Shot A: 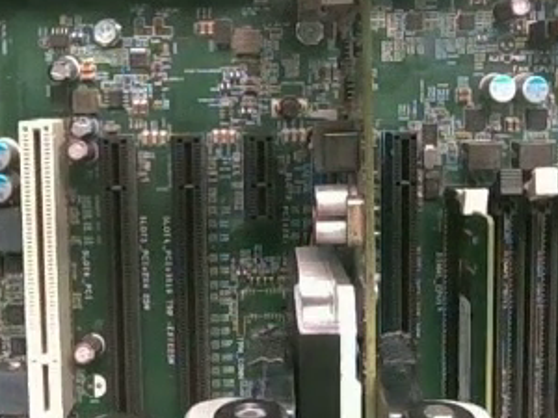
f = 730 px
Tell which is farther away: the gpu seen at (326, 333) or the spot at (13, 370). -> The spot at (13, 370)
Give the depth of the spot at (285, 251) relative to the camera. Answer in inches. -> 8.7 in
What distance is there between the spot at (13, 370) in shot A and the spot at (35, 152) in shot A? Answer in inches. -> 2.6 in
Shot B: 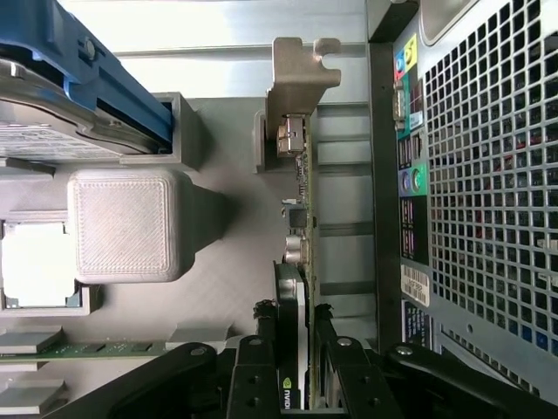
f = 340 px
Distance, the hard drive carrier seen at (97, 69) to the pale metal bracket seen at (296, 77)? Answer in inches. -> 2.5 in
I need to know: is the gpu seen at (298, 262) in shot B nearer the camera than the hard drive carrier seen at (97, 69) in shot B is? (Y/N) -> N
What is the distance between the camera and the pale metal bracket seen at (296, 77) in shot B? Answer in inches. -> 4.7 in
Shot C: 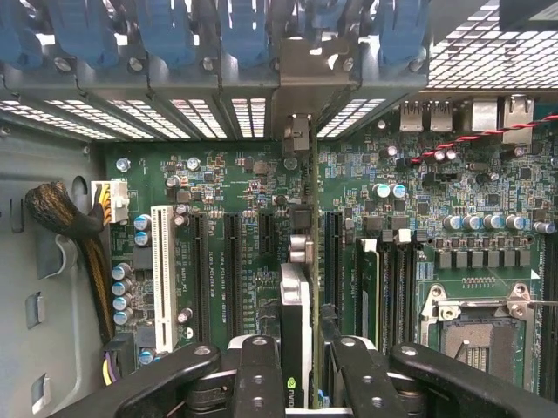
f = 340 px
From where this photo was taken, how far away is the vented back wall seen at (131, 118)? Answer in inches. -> 5.4 in
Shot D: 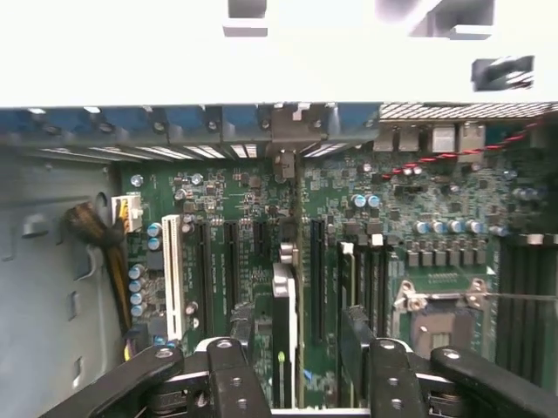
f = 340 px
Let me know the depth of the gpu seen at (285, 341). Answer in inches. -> 7.2 in
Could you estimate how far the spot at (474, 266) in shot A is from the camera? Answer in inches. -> 8.0 in
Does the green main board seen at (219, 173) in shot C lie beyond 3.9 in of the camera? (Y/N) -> Y
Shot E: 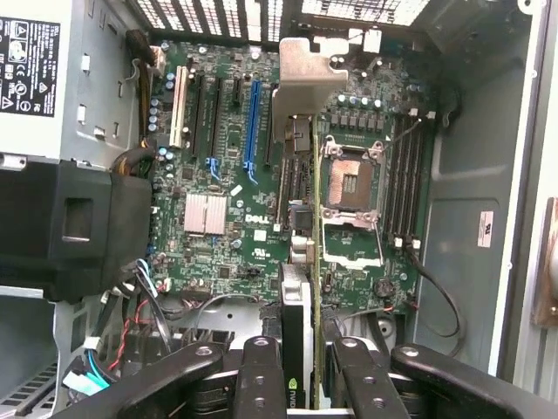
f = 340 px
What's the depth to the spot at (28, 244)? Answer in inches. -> 9.4 in
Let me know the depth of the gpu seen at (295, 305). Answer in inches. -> 5.0 in
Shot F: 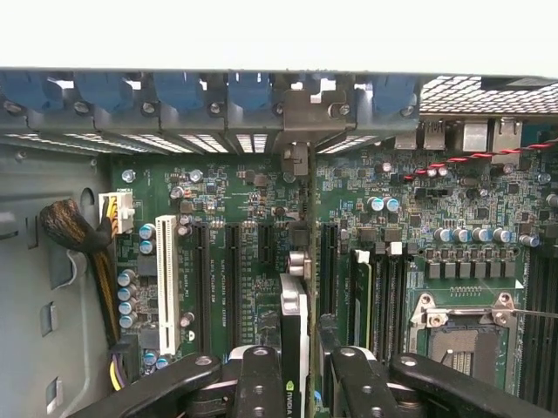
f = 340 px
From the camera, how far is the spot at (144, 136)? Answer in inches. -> 5.0 in
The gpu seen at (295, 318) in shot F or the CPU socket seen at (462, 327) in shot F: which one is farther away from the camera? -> The CPU socket
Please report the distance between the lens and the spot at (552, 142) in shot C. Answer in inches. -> 8.5 in
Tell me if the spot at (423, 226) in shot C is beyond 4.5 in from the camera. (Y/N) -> Y
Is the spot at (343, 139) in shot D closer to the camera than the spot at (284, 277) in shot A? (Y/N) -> Y
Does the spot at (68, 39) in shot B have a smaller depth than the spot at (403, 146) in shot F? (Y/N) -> Y
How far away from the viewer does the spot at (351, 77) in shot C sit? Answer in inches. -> 4.0 in
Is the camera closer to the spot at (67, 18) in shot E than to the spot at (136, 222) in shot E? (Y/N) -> Y
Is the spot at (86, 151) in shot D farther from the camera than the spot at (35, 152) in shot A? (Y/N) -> N
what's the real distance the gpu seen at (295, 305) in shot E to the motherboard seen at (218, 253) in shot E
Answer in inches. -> 10.6 in
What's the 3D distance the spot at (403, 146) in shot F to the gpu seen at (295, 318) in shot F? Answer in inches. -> 4.8 in
